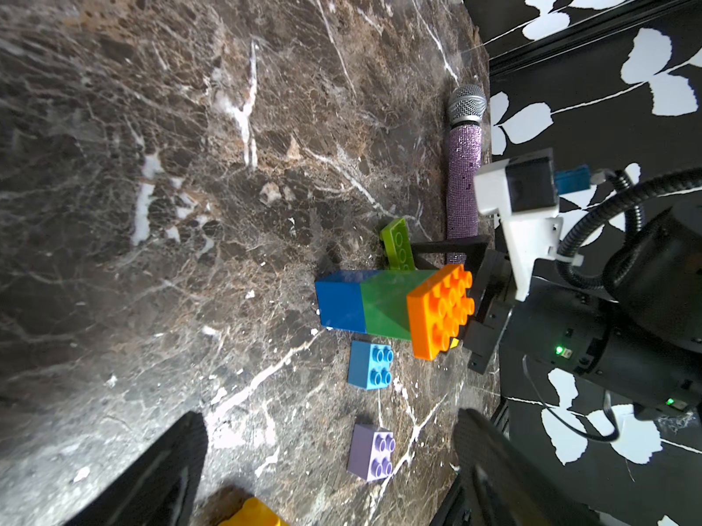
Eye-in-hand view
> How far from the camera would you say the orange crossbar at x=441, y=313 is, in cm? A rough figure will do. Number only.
16
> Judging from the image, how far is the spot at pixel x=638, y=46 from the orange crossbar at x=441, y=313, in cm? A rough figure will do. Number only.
78
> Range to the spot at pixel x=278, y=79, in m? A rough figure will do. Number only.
0.18
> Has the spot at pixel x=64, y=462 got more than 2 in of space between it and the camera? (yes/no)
Yes.
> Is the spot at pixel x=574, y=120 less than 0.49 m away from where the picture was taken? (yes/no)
No.
